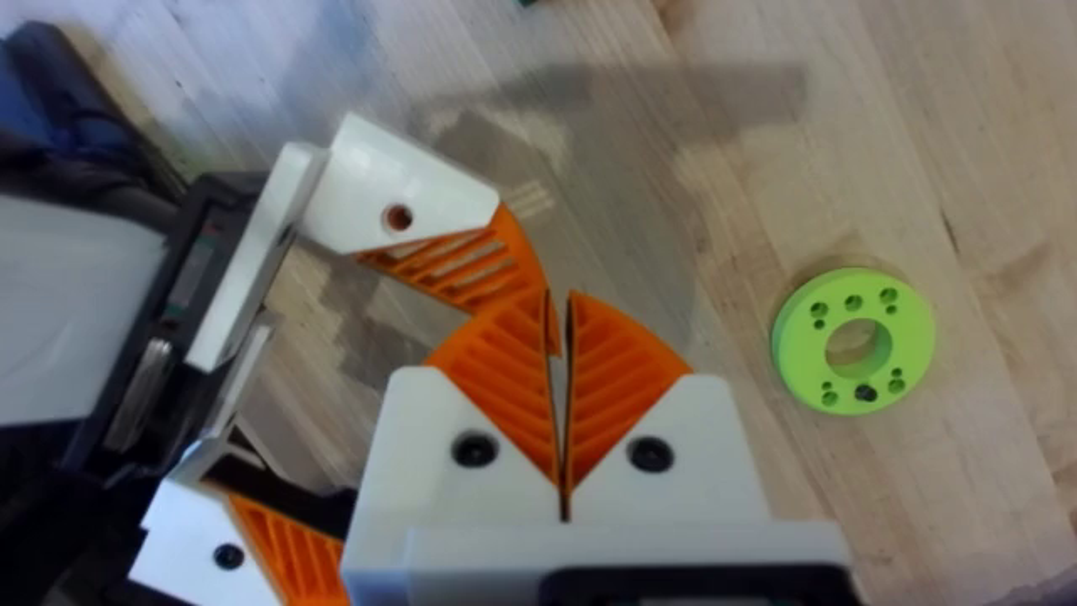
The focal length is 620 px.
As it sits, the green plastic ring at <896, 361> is 0.021 metres tall.
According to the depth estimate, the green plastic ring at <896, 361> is 0.355 metres from the camera.
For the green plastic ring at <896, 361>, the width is 0.090 metres.
